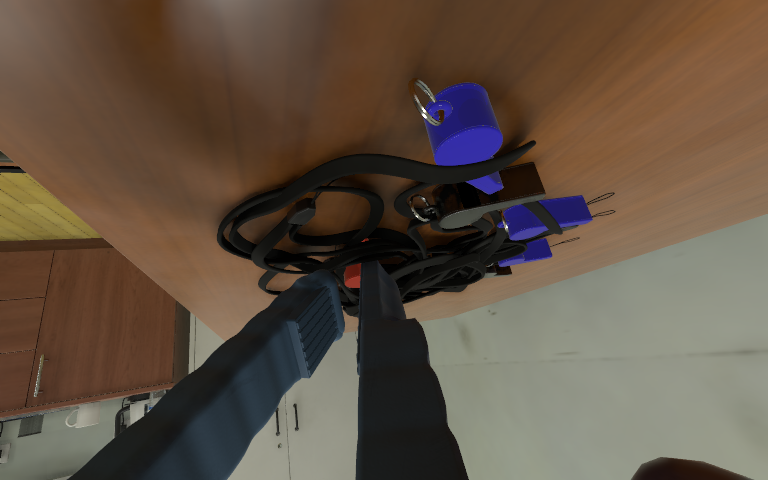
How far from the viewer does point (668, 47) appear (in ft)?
0.312

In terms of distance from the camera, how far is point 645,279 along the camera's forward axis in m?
0.541

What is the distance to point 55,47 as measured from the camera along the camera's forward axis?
0.066 m

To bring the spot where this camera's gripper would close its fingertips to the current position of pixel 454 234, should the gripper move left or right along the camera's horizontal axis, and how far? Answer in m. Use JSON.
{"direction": "right", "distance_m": 0.061}

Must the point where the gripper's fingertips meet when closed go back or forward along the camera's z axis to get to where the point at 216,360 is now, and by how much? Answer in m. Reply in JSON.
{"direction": "back", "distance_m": 0.079}

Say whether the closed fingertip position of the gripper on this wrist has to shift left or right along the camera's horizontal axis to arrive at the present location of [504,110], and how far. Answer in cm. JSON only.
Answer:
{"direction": "right", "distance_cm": 5.3}

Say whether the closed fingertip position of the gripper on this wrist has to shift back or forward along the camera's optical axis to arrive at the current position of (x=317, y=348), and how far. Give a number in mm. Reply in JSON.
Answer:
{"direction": "back", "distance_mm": 41}

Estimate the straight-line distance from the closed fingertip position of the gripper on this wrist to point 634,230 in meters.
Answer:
0.280

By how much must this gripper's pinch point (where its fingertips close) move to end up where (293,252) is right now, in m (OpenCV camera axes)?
(-0.046, -0.020, 0.012)

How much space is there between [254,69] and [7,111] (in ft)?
0.199

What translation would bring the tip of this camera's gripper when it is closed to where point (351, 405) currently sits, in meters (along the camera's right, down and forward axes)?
(-0.169, 0.890, 1.585)

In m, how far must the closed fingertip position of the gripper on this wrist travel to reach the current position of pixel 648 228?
0.295

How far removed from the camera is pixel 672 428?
0.517 meters

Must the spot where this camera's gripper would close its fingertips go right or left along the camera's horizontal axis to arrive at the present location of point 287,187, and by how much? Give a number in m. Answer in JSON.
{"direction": "left", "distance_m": 0.026}

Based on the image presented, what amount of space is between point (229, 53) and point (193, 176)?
5.5cm

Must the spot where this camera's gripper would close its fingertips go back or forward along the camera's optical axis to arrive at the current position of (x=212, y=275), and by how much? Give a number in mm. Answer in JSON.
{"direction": "forward", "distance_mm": 27}

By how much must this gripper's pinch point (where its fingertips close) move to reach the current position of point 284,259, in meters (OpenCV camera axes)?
(-0.048, -0.016, 0.002)

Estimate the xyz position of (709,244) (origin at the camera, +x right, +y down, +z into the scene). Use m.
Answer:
(0.465, 0.006, 0.458)

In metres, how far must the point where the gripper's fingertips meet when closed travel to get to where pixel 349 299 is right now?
0.073

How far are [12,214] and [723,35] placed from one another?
211.7 centimetres
